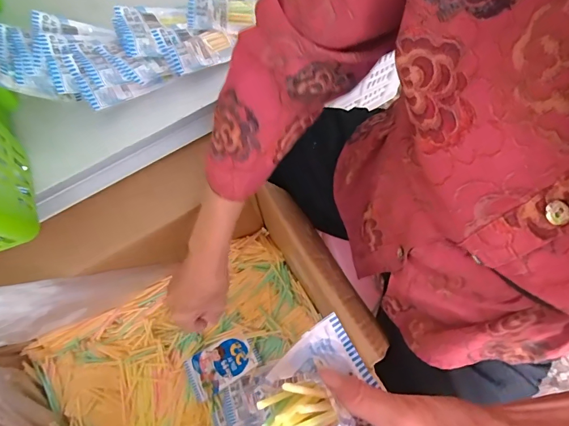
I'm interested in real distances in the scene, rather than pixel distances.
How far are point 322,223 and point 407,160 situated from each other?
0.287 metres

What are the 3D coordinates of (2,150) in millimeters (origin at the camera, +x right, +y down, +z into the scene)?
(-251, -55, 349)

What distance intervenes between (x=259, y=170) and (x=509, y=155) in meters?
0.217

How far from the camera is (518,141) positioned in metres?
0.224

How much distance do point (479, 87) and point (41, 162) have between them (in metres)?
0.460

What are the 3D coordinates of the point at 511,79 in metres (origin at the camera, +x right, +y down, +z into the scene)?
(0.121, -0.071, 0.209)

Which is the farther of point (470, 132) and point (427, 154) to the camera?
point (427, 154)

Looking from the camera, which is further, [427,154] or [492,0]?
[427,154]

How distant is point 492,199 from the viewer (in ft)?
0.826

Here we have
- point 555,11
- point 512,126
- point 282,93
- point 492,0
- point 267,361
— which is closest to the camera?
point 555,11

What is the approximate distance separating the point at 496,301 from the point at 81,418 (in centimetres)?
55.3

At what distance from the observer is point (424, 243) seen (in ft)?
1.103

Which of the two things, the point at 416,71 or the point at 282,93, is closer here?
the point at 416,71

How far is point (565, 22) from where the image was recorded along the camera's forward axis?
0.177 meters

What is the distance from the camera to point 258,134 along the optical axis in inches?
14.00

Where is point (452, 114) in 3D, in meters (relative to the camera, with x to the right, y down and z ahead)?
(0.105, -0.062, 0.246)

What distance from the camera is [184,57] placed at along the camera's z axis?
1.361 ft

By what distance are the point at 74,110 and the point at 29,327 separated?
25.1 centimetres

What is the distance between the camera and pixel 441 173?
0.274 m

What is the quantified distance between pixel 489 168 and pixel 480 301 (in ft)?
0.487

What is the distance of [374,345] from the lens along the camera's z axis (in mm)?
421

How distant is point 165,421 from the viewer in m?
0.576

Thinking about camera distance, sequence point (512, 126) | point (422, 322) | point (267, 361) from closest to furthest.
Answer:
point (512, 126)
point (422, 322)
point (267, 361)
